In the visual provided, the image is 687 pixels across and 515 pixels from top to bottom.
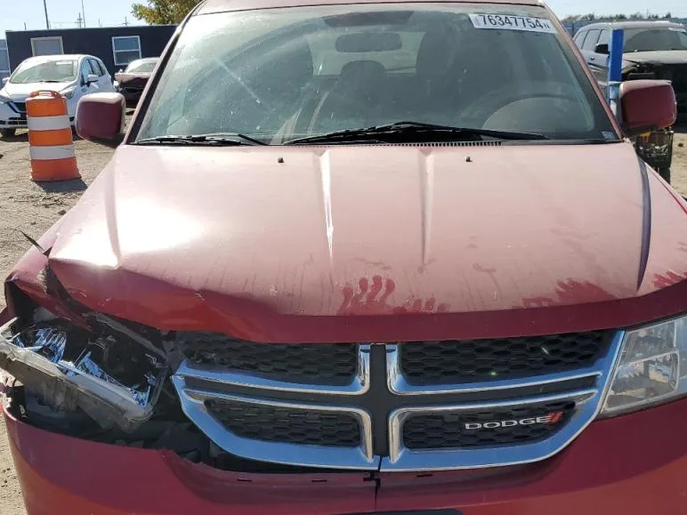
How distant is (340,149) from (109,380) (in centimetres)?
111

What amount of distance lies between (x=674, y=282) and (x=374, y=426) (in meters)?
0.77

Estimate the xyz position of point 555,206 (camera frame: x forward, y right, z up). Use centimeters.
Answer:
(229, 56, 13)

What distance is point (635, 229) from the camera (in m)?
2.20

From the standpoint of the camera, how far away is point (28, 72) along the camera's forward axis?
17606 millimetres

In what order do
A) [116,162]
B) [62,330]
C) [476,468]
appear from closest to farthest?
[476,468], [62,330], [116,162]

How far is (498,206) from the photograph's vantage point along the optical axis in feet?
7.47

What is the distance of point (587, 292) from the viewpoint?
1906 millimetres

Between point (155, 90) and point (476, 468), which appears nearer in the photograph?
point (476, 468)

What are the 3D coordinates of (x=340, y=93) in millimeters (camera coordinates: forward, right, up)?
(3193, -11, 594)

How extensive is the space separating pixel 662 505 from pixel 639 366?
1.00 ft

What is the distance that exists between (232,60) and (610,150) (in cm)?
146

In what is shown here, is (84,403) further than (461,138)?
No

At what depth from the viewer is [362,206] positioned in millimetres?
2272

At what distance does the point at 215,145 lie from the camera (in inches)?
117

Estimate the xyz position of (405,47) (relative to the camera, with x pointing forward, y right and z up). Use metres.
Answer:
(3.36, 0.24, 0.80)

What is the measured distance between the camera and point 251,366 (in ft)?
6.34

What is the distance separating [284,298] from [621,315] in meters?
0.74

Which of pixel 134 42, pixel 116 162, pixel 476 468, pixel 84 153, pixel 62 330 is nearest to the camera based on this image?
pixel 476 468

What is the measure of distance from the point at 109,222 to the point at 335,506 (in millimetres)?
1013

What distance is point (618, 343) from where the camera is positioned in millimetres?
1918

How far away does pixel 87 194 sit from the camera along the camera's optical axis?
108 inches

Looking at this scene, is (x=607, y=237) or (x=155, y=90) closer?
(x=607, y=237)
